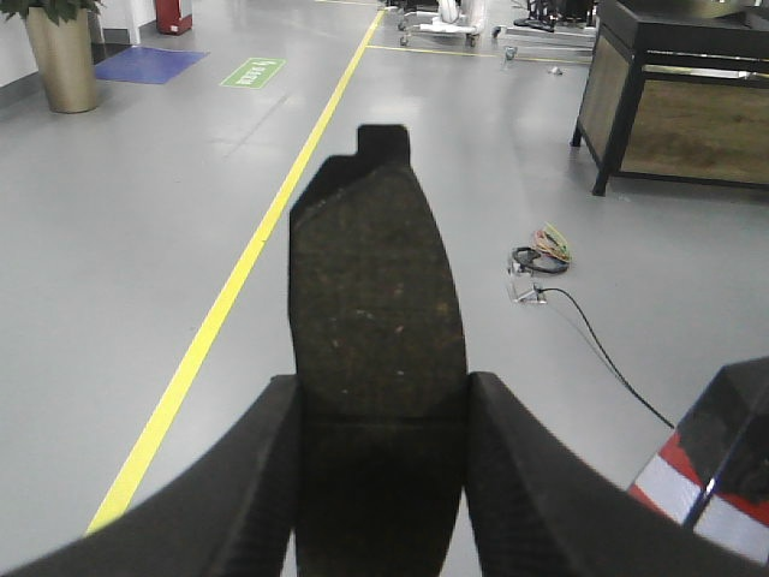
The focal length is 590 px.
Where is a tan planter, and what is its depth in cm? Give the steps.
Pixel: (60, 47)
Edge pixels: (57, 25), (68, 112)
Apparent size = √((68 - 57)² + (112 - 25)²) = 88 px
Actual size ≈ 43.6 cm
Depth = focal length · actual size / apparent size = 590 · 43.6 / 88 = 292.3 cm
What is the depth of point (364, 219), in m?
0.125
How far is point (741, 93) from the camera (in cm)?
237.9
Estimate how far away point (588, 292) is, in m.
2.006
